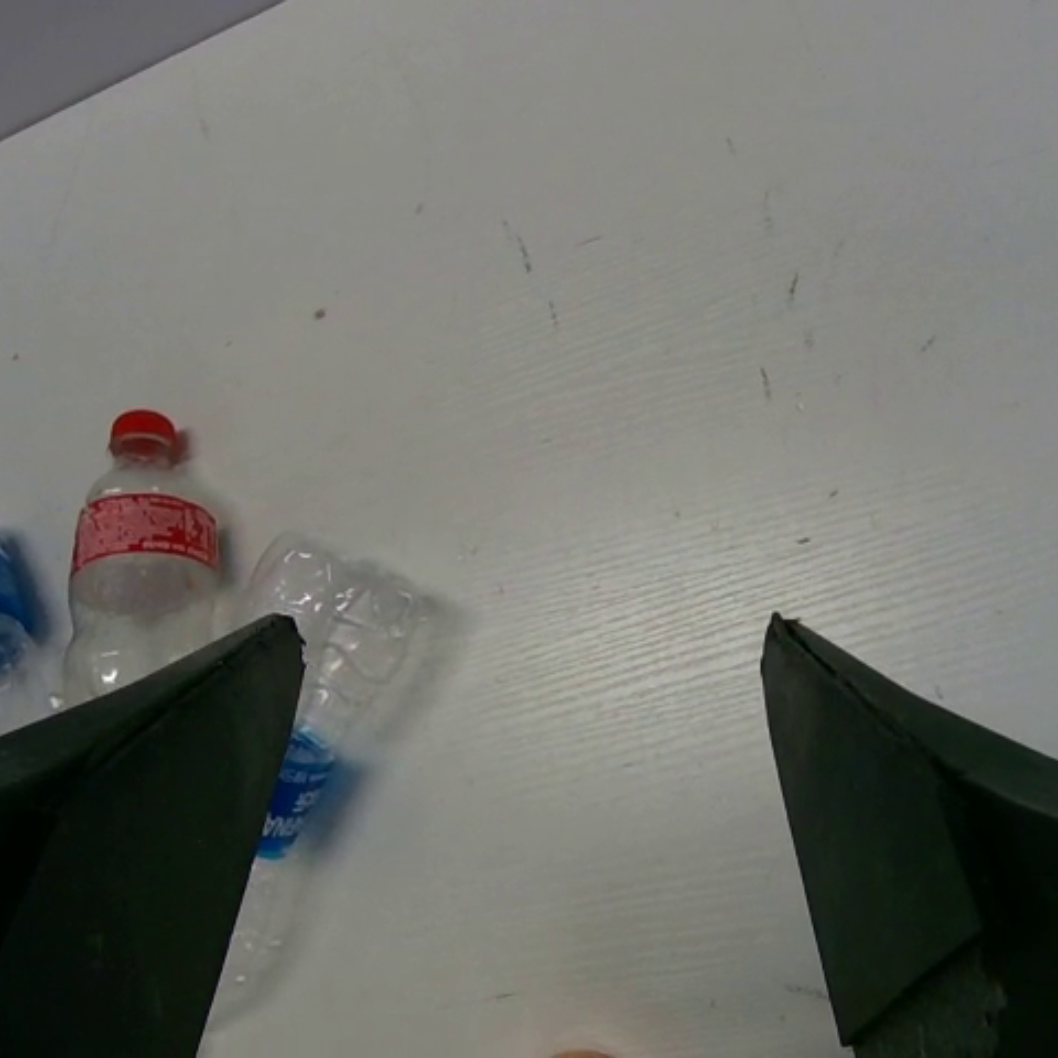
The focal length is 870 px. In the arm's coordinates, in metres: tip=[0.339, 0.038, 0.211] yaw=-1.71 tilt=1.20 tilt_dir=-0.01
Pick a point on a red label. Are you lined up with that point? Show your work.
Red label: at (148, 519)
Spot straight below the gripper: (719, 728)
Error right in the image ≈ -0.240 m
Error up in the image ≈ 0.092 m
Image right, in the arm's axes = (cos(yaw), sin(yaw)) = (cos(-1.71), sin(-1.71)) = (-0.139, -0.990)
Image up, in the arm's axes = (-sin(yaw), cos(yaw)) = (0.990, -0.139)
Move = error right · image right + error up · image up = -0.240 · (-0.139, -0.990) + 0.092 · (0.990, -0.139) = (0.124, 0.225) m
Target = tip + move = (0.339, 0.038) + (0.124, 0.225) = (0.463, 0.263) m
Length of the move = √(0.124² + 0.225²) = 0.257 m
Lined up (within 0.02 m)? 0.257 ≥ 0.02, so no
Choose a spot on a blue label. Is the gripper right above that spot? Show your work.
Blue label: at (309, 761)
Spot straight below the gripper: (719, 728)
Error right in the image ≈ -0.158 m
Error up in the image ≈ -0.013 m
Image right, in the arm's axes = (cos(yaw), sin(yaw)) = (cos(-1.71), sin(-1.71)) = (-0.139, -0.990)
Image up, in the arm's axes = (-sin(yaw), cos(yaw)) = (0.990, -0.139)
Move = error right · image right + error up · image up = -0.158 · (-0.139, -0.990) + (-0.013) · (0.990, -0.139) = (0.009, 0.158) m
Target = tip + move = (0.339, 0.038) + (0.009, 0.158) = (0.348, 0.196) m
Length of the move = √(0.009² + 0.158²) = 0.158 m
Lined up (within 0.02 m)? 0.158 ≥ 0.02, so no
